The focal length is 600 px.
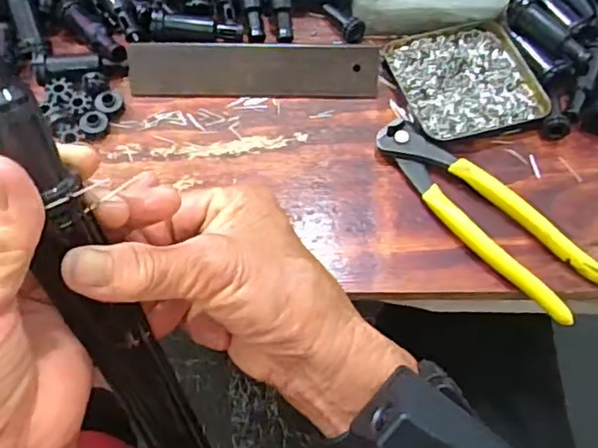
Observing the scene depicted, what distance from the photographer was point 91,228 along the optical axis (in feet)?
0.767

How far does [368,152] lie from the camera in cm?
41.3

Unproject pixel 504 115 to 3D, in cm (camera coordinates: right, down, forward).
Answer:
(14.5, -7.6, 42.2)

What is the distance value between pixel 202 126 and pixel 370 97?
0.123 metres

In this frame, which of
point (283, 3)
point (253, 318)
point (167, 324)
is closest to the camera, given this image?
point (253, 318)

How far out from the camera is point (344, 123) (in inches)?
16.71

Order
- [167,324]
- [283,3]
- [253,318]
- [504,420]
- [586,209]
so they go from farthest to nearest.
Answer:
[504,420] → [283,3] → [586,209] → [167,324] → [253,318]

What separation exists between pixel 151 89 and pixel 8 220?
25.0 centimetres

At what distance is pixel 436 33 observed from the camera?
0.454 m

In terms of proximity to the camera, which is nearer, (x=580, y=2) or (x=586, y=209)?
(x=586, y=209)

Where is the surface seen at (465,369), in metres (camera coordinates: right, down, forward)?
(0.173, 0.152, 0.625)

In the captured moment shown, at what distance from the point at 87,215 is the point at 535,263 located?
28.1 centimetres

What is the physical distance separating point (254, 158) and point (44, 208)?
0.211 meters

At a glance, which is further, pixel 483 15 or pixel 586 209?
pixel 483 15

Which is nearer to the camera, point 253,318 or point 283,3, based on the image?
point 253,318

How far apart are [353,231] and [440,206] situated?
58 millimetres

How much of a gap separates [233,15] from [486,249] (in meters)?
0.256

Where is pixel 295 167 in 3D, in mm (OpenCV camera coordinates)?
(-2, -38, 408)

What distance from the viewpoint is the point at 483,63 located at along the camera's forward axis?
0.443 metres

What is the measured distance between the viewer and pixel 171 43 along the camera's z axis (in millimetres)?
428

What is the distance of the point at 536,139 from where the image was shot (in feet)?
1.374

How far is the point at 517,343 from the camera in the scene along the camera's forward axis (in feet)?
1.817

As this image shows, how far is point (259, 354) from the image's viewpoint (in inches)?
10.13
